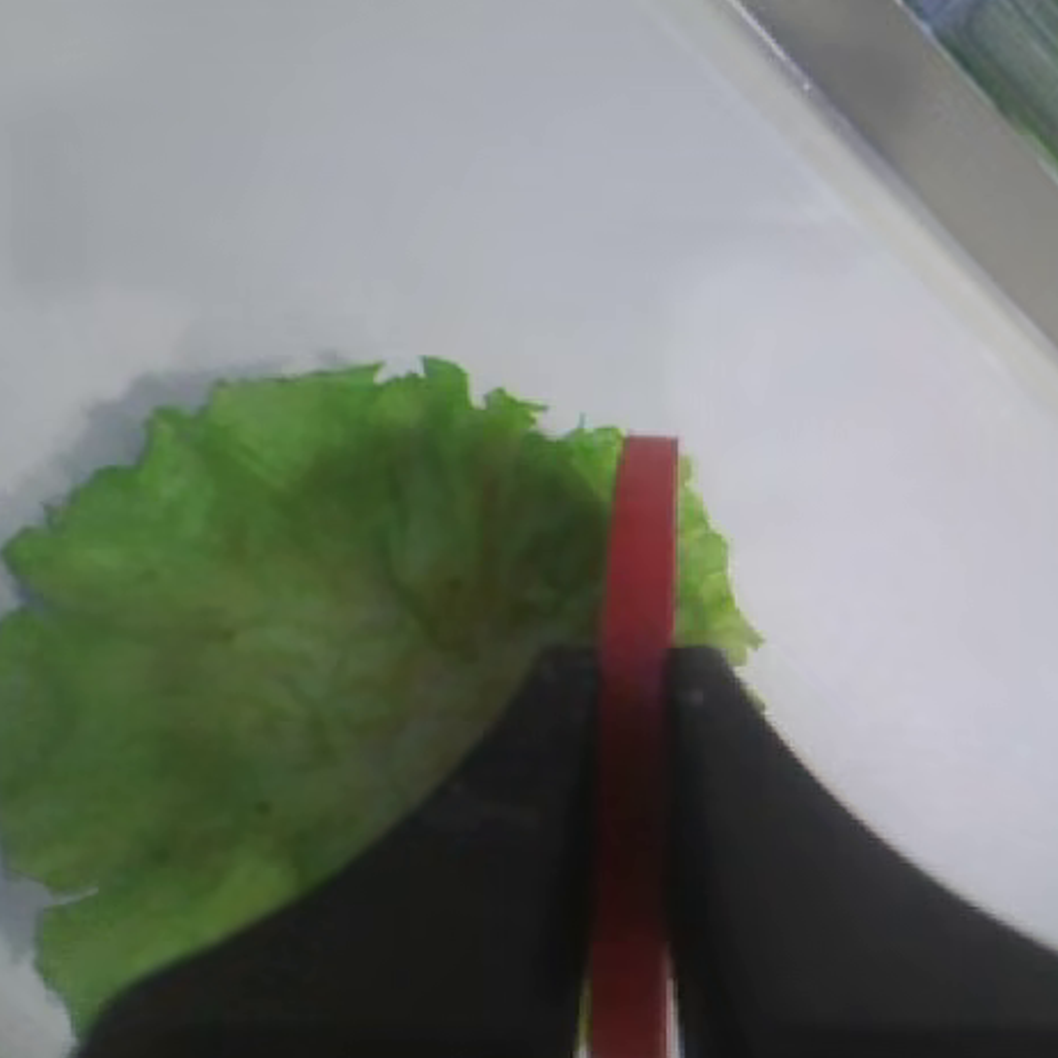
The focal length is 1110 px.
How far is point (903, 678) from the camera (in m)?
0.222
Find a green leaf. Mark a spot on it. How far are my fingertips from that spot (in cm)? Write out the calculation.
Where the fingertips would meet: pixel (632, 732), depth ≈ 12.2 cm
Green leaf: pixel (280, 617), depth ≈ 17.1 cm
Forward = object depth - fingertip depth = 17.1 - 12.2 = 4.9 cm
Right of the fingertips ≈ -5.4 cm
Down from the fingertips ≈ -0.8 cm
Distance = √(forward² + right² + down²) = √(4.9² + (-5.4)² + (-0.8)²) = 7.3 cm
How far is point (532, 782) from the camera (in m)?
0.088
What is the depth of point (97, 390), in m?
0.183
